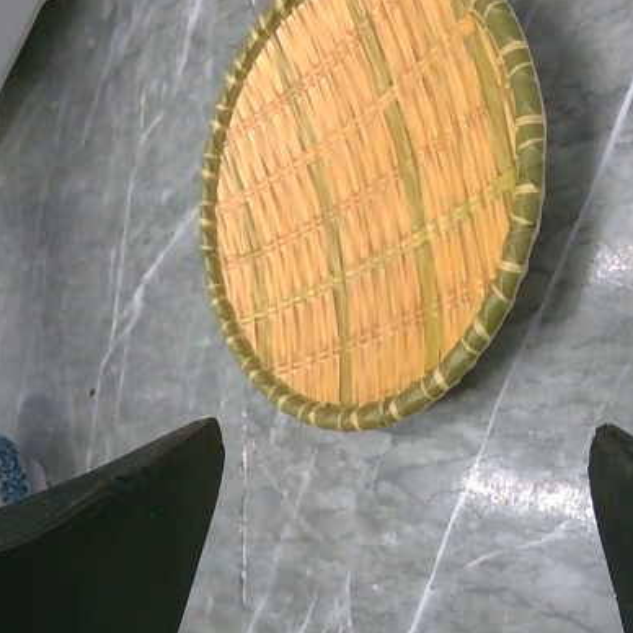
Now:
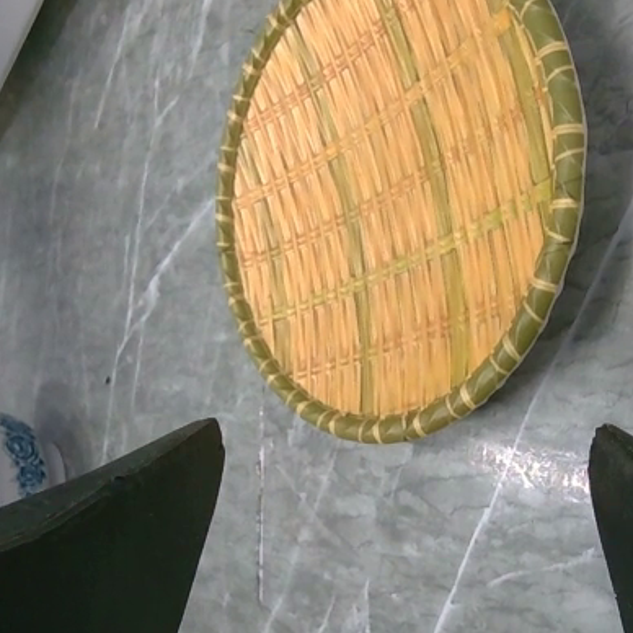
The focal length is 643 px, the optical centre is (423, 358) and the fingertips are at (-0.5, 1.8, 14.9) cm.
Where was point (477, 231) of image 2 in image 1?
[448, 223]
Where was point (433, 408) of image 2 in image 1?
[408, 392]
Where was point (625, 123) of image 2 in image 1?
[583, 117]
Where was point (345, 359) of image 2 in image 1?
[324, 353]
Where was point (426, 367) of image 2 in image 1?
[402, 355]
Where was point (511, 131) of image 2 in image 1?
[478, 127]
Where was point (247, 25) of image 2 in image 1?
[229, 41]
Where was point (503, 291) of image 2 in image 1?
[473, 276]
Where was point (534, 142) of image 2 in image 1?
[498, 136]
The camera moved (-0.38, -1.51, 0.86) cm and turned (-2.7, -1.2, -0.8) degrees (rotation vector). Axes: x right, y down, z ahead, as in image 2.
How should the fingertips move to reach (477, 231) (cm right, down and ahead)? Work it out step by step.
In image 1: (448, 223)
Lens distortion: small
Corrected for the turn = (448, 223) rotated by (2.7, 1.2, 0.8) degrees = (464, 191)
Parallax in y = 191 − 231 = -40 px
Pixels from centre = 191 − 358 = -167 px
Depth = (focal length × move down − pixels from centre × move ahead) / parallax = (643 × (-1.51) − (-167) × 0.86) / (-40) = (-970.93 − (-143.62)) / (-40) = -827.31 / (-40) = 20.7 cm
Right of the camera = (x − centre x) × depth / focal length = (477 − 423) × 20.7 / 643 = 1.7 cm
Down from the camera = (y − centre y) × depth / focal length = (231 − 358) × 20.7 / 643 = -4.1 cm
Offset = (right, down, depth) − fingertips = (1.7, -4.1, 20.7) − (-0.5, 1.8, 14.9) = (2.2, -5.9, 5.8) cm
Between the fingers? no
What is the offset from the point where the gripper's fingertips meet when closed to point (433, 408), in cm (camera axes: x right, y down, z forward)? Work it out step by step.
In image 1: (408, 392)
Lens distortion: small
Corrected for the turn = (408, 392) rotated by (2.7, 1.2, 0.8) degrees = (421, 362)
Parallax in y = 362 − 408 = -46 px
Pixels from centre = 362 − 358 = 4 px
Depth = (focal length × move down − pixels from centre × move ahead) / parallax = (643 × (-1.51) − 4 × 0.86) / (-46) = (-970.93 − 3.44) / (-46) = -974.37 / (-46) = 21.2 cm
Right of the camera = (x − centre x) × depth / focal length = (433 − 423) × 21.2 / 643 = 0.3 cm
Down from the camera = (y − centre y) × depth / focal length = (408 − 358) × 21.2 / 643 = 1.6 cm
Offset = (right, down, depth) − fingertips = (0.3, 1.6, 21.2) − (-0.5, 1.8, 14.9) = (0.8, -0.2, 6.3) cm
Between the fingers? no
